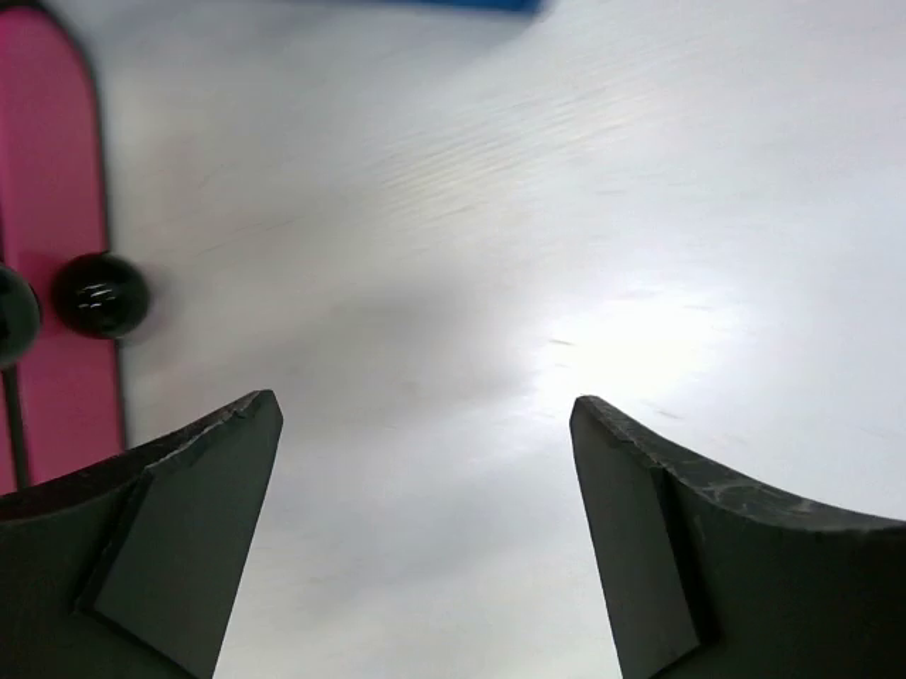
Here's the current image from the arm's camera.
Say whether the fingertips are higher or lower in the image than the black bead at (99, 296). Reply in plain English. In the image, the fingertips appear lower than the black bead at (99, 296).
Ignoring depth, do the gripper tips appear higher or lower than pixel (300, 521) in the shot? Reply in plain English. In the shot, the gripper tips appear higher than pixel (300, 521).
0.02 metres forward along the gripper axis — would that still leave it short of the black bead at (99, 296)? yes
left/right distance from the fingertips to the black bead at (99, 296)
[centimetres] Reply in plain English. The off-center distance of the black bead at (99, 296) from the gripper centerline is 11.2 centimetres left.
